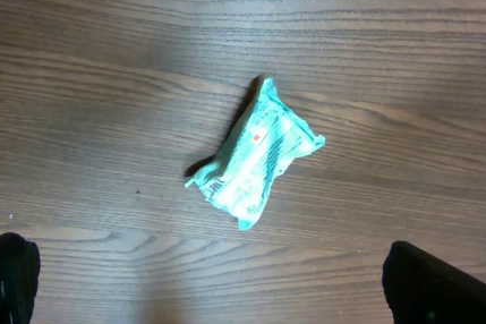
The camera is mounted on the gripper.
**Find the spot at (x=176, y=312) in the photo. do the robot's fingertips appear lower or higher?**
In the photo, the robot's fingertips appear higher than the spot at (x=176, y=312).

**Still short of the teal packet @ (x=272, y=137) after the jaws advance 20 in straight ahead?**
nope

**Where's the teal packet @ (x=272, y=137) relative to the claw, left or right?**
I'd say right.

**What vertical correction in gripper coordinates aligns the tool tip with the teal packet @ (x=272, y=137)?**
Shift 2.9 in down.

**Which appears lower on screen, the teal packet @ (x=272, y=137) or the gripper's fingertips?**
In the image, the gripper's fingertips appear lower than the teal packet @ (x=272, y=137).

